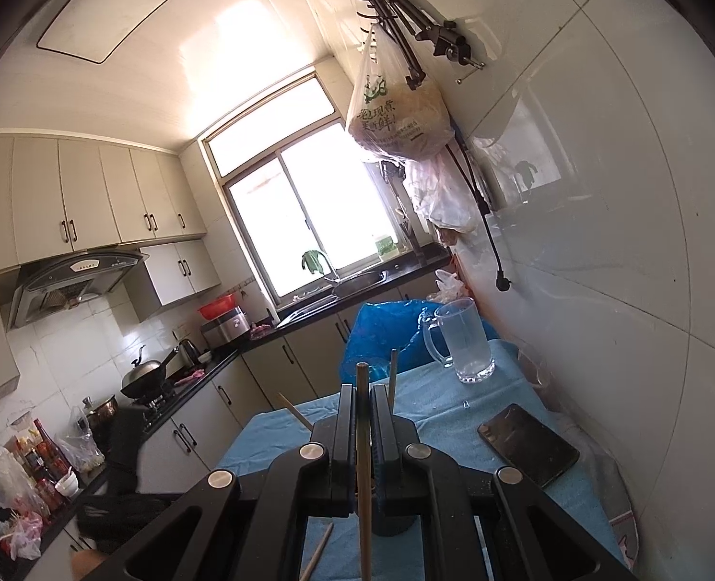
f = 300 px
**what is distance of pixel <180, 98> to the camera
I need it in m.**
1.491 m

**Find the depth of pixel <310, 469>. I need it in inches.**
2.5 in

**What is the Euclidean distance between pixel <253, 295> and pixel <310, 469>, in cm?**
237.2 cm

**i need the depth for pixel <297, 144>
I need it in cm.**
212.3 cm

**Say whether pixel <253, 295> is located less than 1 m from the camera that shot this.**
nope

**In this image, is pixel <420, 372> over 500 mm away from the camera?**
yep

